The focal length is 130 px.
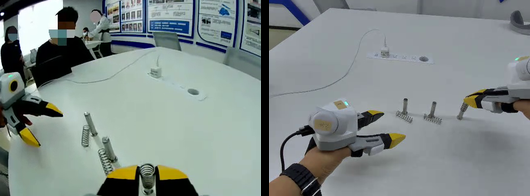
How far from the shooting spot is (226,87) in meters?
0.404

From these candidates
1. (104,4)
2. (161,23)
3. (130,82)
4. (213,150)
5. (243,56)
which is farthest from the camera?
(104,4)

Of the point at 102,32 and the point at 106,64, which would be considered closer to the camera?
the point at 106,64

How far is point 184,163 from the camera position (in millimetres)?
181

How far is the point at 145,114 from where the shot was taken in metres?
0.306

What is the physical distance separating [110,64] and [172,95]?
44.2 centimetres

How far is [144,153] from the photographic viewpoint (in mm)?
210

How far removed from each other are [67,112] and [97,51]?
2.248 metres

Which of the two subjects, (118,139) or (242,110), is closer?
(118,139)

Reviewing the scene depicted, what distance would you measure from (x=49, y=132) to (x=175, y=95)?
1.234ft

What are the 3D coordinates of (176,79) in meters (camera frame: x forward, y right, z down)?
(0.468, 0.177, -0.074)

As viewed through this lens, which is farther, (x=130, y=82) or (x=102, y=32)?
(x=102, y=32)

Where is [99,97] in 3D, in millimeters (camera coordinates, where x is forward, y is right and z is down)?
(394, -98, -4)

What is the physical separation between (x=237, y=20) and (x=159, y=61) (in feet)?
5.392

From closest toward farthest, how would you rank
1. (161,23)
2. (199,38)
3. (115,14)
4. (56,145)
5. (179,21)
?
1. (56,145)
2. (199,38)
3. (179,21)
4. (161,23)
5. (115,14)

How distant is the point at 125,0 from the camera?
9.219ft

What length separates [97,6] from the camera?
12.631ft

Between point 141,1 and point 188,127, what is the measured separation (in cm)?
326.9

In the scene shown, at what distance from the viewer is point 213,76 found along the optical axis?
0.501 meters

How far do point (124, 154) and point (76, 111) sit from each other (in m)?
0.202

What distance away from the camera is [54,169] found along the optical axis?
182 millimetres

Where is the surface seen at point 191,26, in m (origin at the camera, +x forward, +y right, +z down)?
(1.768, 1.007, -1.285)

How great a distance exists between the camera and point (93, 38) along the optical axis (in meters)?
2.392
